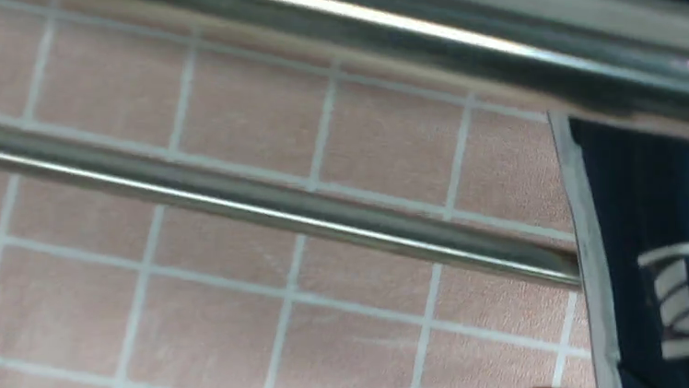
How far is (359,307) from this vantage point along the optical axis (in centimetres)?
29.1

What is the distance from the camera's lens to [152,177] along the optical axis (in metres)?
0.231

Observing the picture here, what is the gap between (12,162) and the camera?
23.2 cm

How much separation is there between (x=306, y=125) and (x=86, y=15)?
0.087 m

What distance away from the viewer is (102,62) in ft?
1.018

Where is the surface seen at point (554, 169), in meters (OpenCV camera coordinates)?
(0.076, -0.009, 0.298)

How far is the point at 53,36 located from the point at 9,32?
1.5 cm

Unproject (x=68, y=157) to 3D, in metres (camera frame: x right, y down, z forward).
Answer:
(-0.072, -0.009, 0.230)

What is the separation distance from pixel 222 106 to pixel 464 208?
0.094 metres

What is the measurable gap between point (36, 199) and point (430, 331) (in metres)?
0.144

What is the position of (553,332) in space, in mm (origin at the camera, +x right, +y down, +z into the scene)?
(73, 49, 287)

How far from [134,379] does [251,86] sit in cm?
11.0

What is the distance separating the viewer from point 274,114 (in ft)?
1.000

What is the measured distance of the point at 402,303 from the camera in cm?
29.0

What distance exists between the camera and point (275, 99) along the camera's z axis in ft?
1.003

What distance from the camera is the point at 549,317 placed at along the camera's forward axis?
28.8cm

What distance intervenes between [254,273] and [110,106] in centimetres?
7.8

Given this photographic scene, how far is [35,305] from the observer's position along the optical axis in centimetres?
29.5
